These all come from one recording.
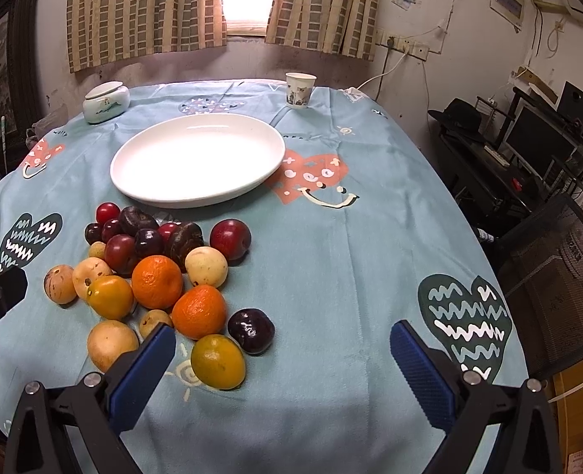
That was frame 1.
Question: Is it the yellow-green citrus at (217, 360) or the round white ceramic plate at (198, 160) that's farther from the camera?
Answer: round white ceramic plate

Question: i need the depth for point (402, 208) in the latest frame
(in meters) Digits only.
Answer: 0.332

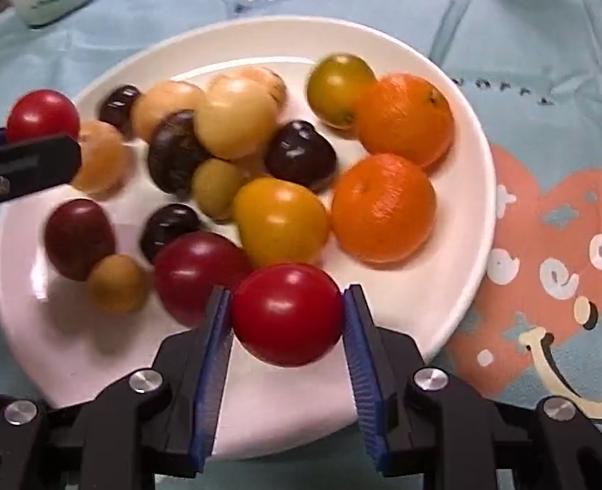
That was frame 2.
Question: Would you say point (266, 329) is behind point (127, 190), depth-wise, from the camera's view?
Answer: No.

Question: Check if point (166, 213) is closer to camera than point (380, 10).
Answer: Yes.

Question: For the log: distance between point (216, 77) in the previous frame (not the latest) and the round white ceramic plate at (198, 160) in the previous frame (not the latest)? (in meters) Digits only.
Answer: 0.986

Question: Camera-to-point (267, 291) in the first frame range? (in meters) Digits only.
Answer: 0.231

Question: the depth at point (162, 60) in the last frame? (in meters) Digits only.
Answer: 0.258

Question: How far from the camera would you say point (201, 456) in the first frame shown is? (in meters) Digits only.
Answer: 0.122

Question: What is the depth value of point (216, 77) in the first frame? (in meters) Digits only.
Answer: 1.049

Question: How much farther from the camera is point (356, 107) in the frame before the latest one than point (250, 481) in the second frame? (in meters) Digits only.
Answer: 0.441

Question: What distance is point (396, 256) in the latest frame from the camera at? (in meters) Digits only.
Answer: 0.172

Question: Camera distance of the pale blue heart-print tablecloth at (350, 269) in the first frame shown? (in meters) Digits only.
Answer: 0.257

